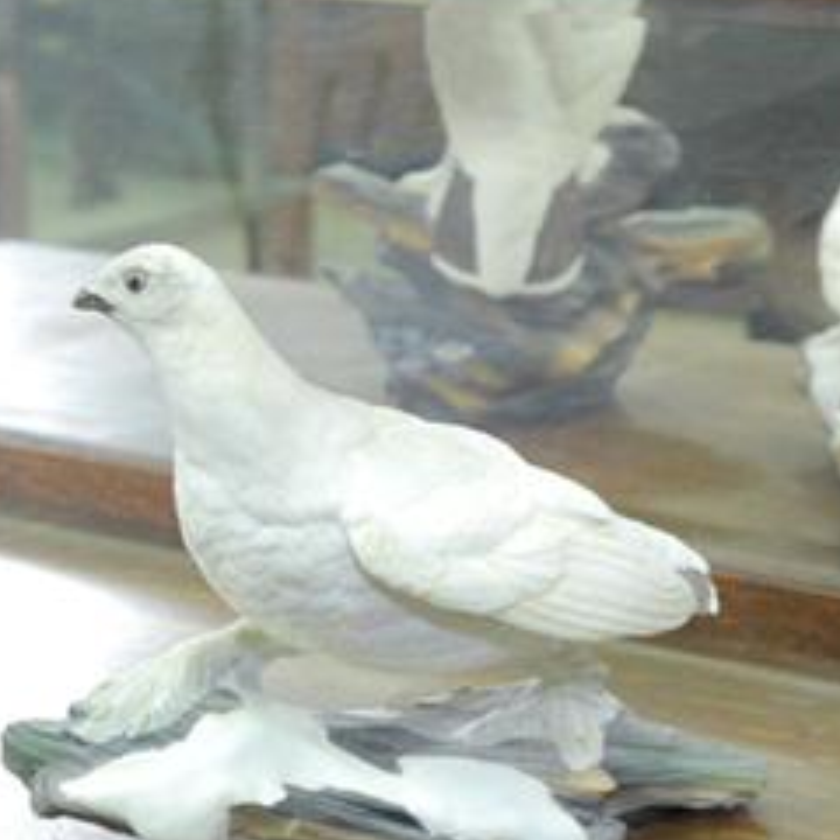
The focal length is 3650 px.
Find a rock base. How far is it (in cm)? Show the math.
Position in the image: (383, 792)
Endpoints: (5, 764), (754, 792)
Apparent size = √((754 − 5)² + (792 − 764)²) = 750 px
Actual size ≈ 24.9 cm
Distance = focal length × actual size / apparent size = 3650 × 24.9 / 750 = 121.2 cm
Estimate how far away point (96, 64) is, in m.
1.601
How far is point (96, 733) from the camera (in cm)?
122.8
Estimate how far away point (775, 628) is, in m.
1.447
